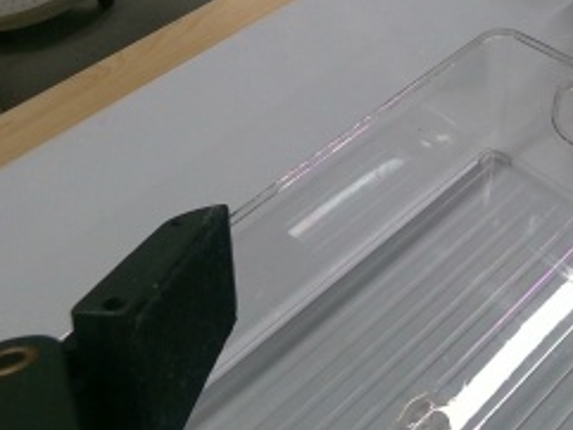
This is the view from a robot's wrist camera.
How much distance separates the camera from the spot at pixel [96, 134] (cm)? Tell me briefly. Looks like 36.5 centimetres.
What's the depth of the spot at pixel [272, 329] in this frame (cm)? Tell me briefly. Around 24.2 centimetres.
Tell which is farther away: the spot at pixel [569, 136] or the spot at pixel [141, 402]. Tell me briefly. I'd go with the spot at pixel [569, 136].
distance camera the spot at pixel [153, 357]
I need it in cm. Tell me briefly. Approximately 7.2 centimetres.
